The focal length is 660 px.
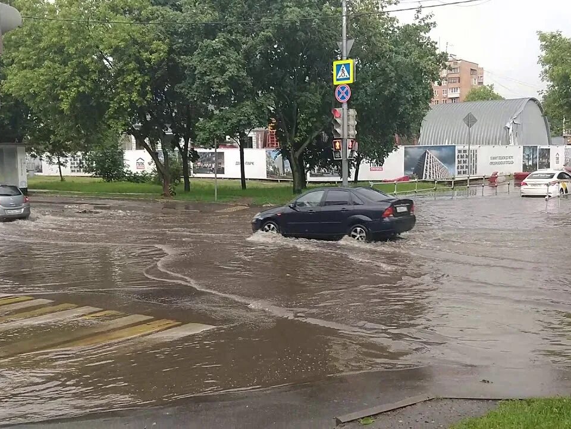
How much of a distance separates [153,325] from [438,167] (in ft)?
124

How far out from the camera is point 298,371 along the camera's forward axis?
704 cm

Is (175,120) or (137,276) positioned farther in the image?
(175,120)

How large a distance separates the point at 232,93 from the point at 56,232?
11586 millimetres

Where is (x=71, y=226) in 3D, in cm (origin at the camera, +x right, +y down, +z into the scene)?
(-763, 41, 2393)

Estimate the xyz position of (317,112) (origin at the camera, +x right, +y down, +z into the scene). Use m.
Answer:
(1.55, -4.92, 32.15)

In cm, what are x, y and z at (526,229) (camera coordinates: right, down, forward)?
(712, 43, 1935)

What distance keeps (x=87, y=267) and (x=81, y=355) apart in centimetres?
713

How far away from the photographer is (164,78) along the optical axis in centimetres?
3358

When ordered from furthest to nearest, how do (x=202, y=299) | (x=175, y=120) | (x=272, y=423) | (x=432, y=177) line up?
(x=432, y=177)
(x=175, y=120)
(x=202, y=299)
(x=272, y=423)

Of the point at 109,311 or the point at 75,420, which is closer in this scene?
the point at 75,420

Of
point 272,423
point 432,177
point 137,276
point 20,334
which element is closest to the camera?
point 272,423

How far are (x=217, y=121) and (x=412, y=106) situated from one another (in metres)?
9.68

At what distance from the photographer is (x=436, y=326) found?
892 centimetres

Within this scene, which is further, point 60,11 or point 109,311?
point 60,11

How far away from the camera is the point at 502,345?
26.0ft

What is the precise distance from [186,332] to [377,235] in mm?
8736

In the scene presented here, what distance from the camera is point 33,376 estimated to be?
23.7ft

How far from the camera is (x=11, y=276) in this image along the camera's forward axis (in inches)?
547

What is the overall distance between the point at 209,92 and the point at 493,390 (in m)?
25.6

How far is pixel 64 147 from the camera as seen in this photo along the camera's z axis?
156 ft

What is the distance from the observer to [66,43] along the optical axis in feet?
102

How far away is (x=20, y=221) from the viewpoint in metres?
25.3
